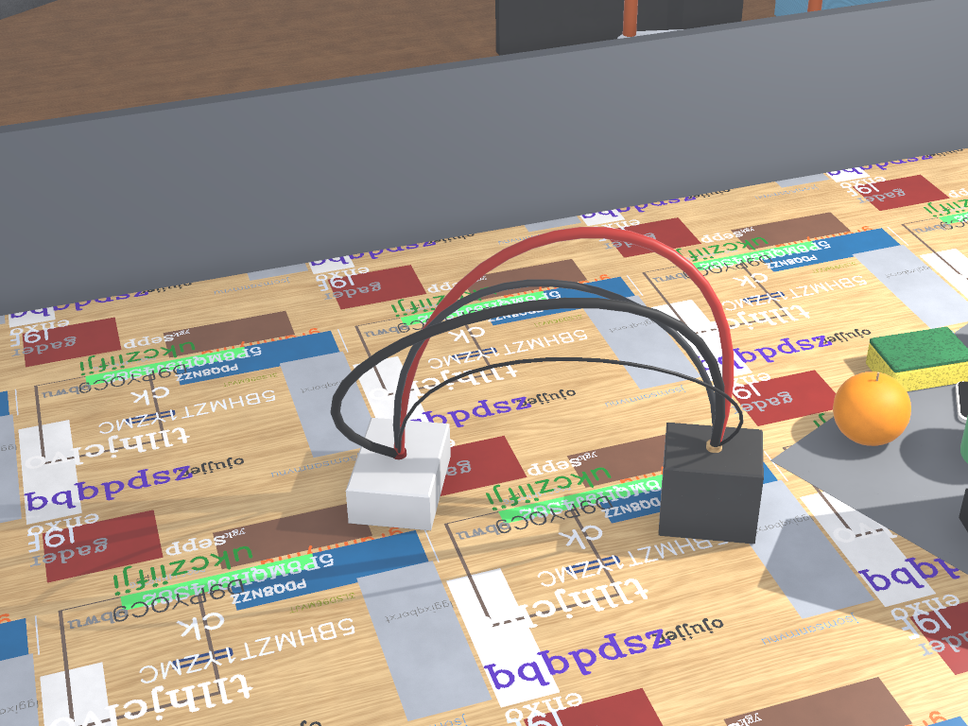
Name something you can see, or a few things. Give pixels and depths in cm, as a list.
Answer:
- sponge (920, 358): 158.8 cm

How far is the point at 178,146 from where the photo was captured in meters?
1.701

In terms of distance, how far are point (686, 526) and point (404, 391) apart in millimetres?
310

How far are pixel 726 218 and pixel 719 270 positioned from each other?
13.9 cm

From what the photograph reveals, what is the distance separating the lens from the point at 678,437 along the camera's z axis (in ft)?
4.570

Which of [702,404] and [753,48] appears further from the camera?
[753,48]

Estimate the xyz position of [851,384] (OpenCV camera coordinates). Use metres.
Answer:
(0.391, 0.023, 1.496)

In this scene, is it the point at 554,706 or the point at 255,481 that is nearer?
the point at 554,706

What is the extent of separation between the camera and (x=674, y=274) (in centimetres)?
181.2

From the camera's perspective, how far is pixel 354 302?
5.798 ft

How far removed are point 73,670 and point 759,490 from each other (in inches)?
26.01

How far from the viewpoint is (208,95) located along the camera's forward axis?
12.317ft

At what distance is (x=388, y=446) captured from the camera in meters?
1.429

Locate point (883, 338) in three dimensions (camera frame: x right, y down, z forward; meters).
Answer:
(0.461, -0.028, 1.621)

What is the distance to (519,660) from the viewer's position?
4.178ft

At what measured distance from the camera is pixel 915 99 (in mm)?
2013

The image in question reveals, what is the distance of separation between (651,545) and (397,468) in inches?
10.50

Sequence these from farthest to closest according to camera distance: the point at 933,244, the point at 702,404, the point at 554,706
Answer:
the point at 933,244 → the point at 702,404 → the point at 554,706
